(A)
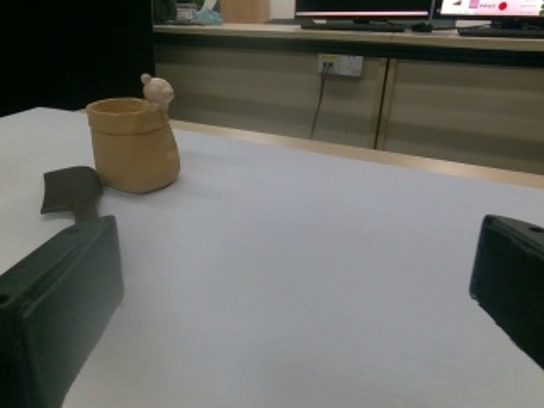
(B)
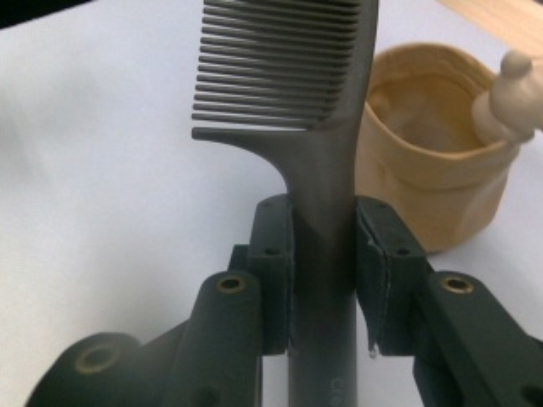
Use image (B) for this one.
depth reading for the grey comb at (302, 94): 3 inches.
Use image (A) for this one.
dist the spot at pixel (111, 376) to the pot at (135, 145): 8 inches.
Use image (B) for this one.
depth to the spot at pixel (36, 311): 8 inches.
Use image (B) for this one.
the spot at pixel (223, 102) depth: 4 inches.
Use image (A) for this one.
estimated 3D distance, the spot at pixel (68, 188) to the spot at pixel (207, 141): 7 inches.
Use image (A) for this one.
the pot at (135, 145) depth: 13 inches.
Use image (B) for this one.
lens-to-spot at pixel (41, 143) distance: 11 inches.
